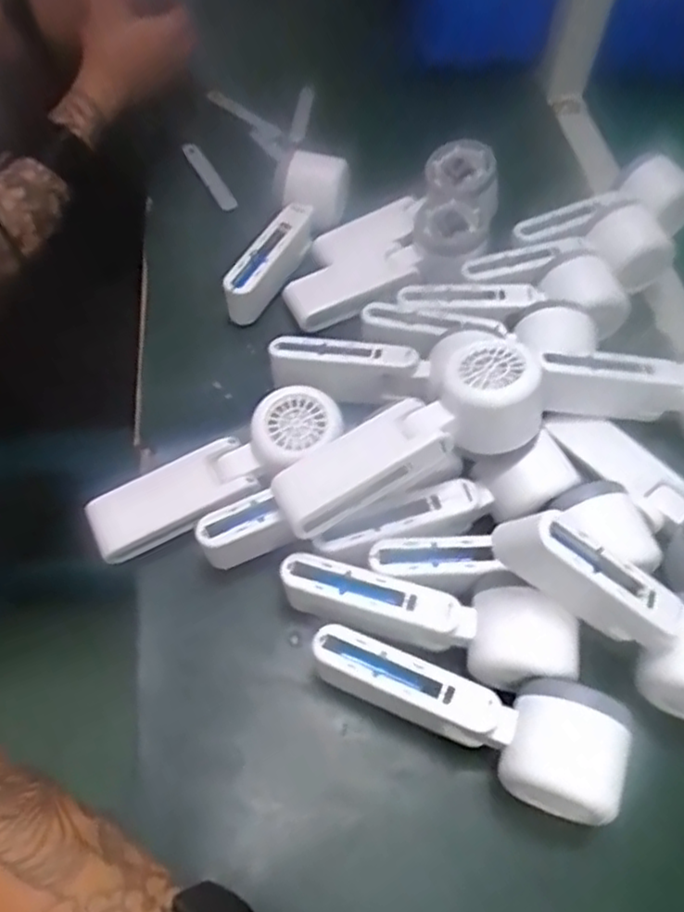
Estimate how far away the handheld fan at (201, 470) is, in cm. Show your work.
Edges: (96, 545), (334, 401)
Actual size: about 17.5 cm
Size in the image = sqrt((334 - 96)^2 + (545 - 401)^2) = 278 px
Focal length: about 690 px
Depth = focal length * actual size / size in the image = 690 * 17.5 / 278 = 43.4 cm
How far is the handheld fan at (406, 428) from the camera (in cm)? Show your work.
Edges: (273, 494), (541, 375)
Actual size: about 17.3 cm
Size in the image = sqrt((541 - 273)^2 + (494 - 375)^2) = 293 px
Depth = focal length * actual size / size in the image = 690 * 17.3 / 293 = 40.7 cm
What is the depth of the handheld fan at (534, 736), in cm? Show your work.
Edges: (314, 662), (628, 766)
Actual size: about 17.7 cm
Size in the image = sqrt((628 - 314)^2 + (766 - 662)^2) = 331 px
Depth = focal length * actual size / size in the image = 690 * 17.7 / 331 = 36.9 cm
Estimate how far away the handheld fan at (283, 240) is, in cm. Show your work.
Edges: (325, 154), (243, 326)
Actual size: about 15.0 cm
Size in the image = sqrt((325 - 243)^2 + (326 - 154)^2) = 191 px
Depth = focal length * actual size / size in the image = 690 * 15.0 / 191 = 54.2 cm
